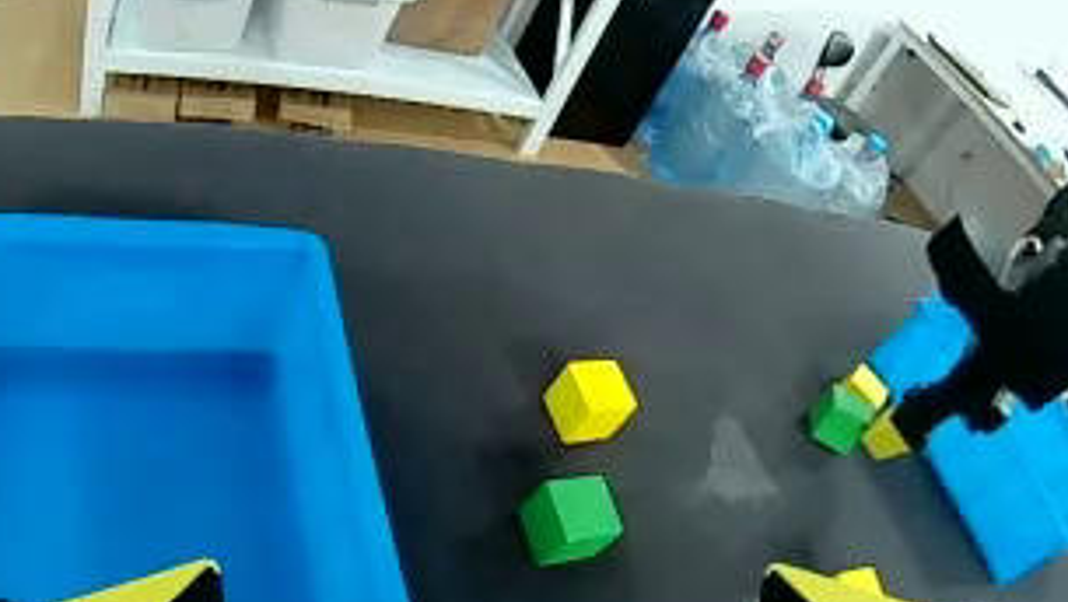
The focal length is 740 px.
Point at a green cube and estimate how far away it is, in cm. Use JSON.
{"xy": [569, 519], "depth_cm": 30.2}
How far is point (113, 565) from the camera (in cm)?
23.7
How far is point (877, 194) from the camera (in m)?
1.86
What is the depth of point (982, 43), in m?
2.59
